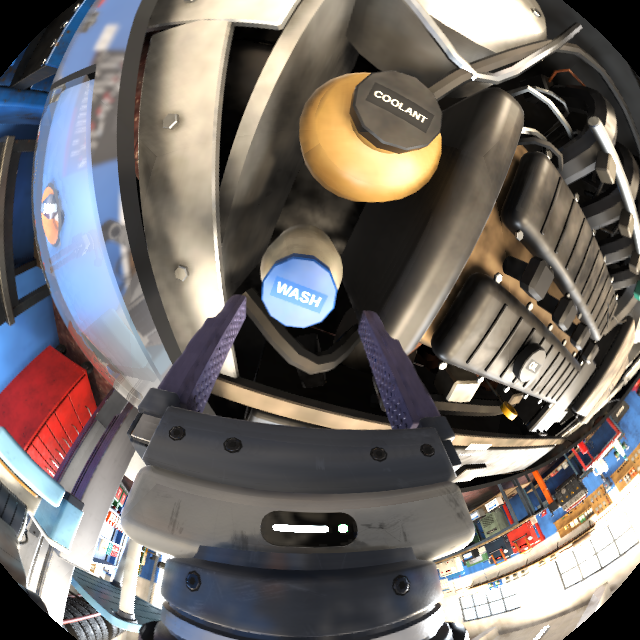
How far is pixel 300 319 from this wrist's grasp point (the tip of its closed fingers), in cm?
4.0

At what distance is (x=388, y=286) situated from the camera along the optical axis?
229 mm

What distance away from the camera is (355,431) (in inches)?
2.42

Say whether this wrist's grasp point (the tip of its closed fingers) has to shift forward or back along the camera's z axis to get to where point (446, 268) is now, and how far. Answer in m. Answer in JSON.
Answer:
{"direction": "forward", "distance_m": 0.025}

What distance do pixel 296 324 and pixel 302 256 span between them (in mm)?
59

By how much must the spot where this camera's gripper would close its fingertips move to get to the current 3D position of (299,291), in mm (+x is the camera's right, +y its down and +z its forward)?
(-5, -19, 27)

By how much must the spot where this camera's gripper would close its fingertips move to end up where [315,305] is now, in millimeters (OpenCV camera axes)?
(8, -8, 33)

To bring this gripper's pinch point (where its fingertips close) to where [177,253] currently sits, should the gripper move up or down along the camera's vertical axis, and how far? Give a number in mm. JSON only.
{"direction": "up", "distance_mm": 50}

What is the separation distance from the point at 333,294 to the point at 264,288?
5.7cm

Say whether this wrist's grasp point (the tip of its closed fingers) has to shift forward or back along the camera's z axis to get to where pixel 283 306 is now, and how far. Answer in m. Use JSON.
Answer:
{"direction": "forward", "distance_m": 0.033}

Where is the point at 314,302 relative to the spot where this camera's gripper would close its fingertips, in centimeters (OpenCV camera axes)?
(0.7, -1.0, 3.2)

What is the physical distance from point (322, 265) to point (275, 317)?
6.0cm

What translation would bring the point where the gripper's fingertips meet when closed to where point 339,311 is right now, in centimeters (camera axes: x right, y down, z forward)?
(7.2, -2.2, 58.3)

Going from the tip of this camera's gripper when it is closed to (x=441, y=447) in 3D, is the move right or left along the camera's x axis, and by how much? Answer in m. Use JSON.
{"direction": "right", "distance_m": 0.047}

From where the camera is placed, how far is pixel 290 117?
0.210 metres

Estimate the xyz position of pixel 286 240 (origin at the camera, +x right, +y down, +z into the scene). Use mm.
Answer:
(-33, -78, 229)

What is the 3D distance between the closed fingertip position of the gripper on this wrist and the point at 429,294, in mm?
118

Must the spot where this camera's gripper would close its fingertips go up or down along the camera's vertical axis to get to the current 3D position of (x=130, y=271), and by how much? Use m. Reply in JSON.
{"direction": "up", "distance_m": 0.025}

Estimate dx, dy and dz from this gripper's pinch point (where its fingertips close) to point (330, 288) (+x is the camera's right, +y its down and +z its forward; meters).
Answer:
(0.020, -0.021, 0.027)

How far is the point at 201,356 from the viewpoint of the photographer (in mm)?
94
